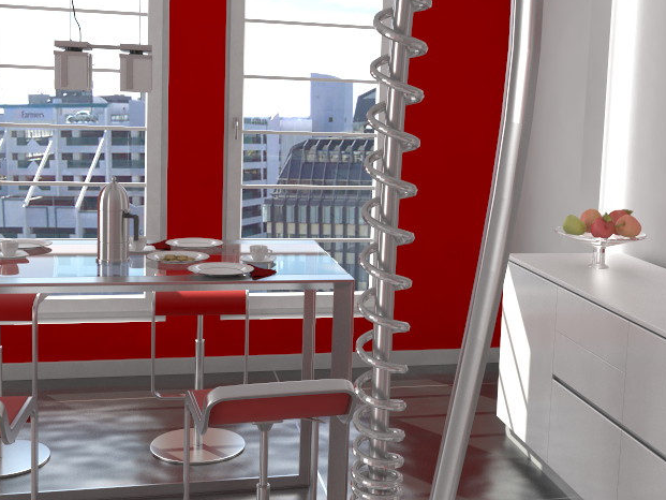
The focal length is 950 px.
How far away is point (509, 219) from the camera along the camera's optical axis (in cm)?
40

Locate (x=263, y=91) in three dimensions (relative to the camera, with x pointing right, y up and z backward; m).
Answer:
(-0.39, 0.89, -5.37)

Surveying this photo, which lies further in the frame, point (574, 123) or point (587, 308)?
point (574, 123)

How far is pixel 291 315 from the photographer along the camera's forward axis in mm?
5552

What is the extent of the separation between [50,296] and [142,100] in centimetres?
118

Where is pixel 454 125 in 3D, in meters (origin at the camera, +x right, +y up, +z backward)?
(0.71, 0.73, -5.48)

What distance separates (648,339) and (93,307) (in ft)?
10.7

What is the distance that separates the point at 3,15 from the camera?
506cm

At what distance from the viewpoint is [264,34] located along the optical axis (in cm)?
532

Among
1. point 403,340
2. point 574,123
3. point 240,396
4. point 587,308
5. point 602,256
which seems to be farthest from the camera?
point 403,340

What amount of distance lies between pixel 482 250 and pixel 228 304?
3.72 meters

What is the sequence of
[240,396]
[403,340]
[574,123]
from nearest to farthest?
1. [240,396]
2. [574,123]
3. [403,340]

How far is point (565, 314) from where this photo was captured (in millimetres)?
3763

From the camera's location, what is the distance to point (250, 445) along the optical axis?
14.4 feet

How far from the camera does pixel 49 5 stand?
16.7 feet

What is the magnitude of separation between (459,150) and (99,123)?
6.65 ft

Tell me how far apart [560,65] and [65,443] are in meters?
3.04

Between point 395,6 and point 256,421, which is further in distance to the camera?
point 256,421

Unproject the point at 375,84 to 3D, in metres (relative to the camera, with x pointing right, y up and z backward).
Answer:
(0.25, 0.96, -5.48)

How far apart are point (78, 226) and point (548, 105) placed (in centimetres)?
264

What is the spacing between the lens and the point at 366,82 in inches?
215

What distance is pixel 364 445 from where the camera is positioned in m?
4.40

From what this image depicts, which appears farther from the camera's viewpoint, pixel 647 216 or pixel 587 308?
pixel 647 216
